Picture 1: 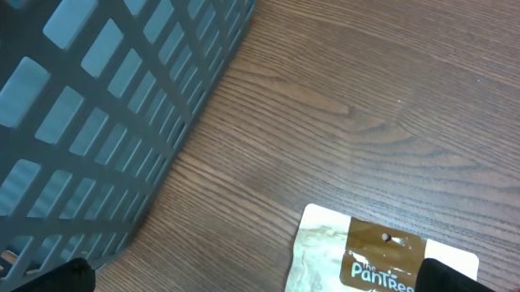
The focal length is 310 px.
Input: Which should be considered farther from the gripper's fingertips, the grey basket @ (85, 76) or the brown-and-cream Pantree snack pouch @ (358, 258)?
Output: brown-and-cream Pantree snack pouch
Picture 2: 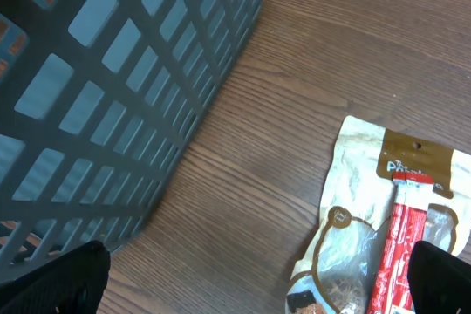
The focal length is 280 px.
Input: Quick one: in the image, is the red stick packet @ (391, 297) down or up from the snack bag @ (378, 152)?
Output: down
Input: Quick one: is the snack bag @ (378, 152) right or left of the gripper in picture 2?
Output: right
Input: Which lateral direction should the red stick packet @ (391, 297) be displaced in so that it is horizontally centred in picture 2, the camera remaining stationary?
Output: left
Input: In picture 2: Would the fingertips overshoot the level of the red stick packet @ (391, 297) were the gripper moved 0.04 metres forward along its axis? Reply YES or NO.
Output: NO
